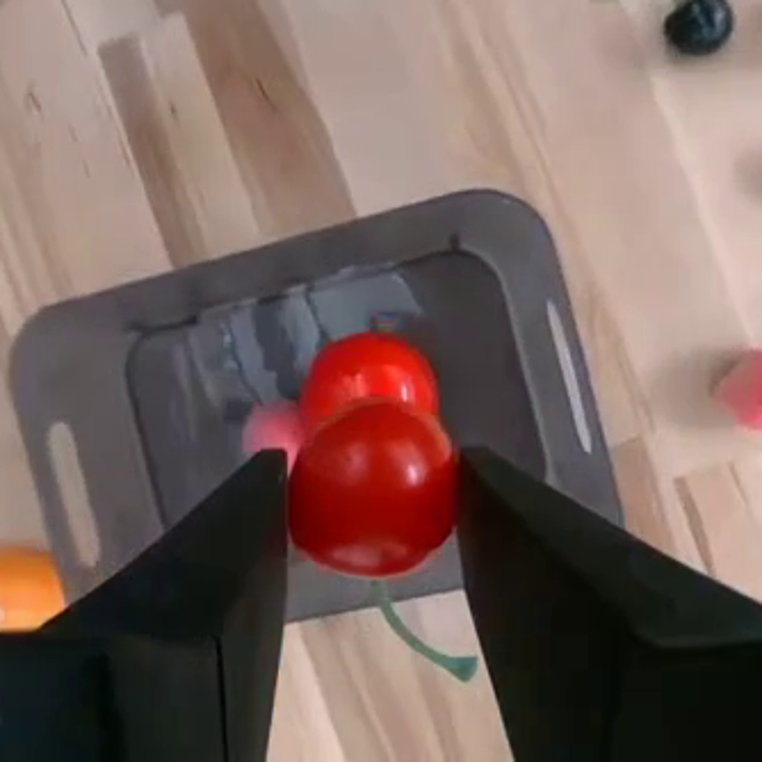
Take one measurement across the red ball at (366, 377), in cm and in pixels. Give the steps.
True size ≈ 5.2 cm
Edges: (301, 387), (430, 369)
Apparent size = √((430 − 301)² + (387 − 369)²) = 130 px
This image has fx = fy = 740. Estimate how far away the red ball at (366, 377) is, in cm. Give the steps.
Distance = focal length × true size / apparent size = 740 × 5.2 / 130 = 29.6 cm
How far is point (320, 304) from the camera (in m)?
0.334
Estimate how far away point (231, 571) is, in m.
0.069
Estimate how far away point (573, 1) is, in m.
0.317
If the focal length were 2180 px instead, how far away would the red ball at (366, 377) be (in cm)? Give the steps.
Distance = focal length × true size / apparent size = 2180 × 5.2 / 130 = 87.2 cm
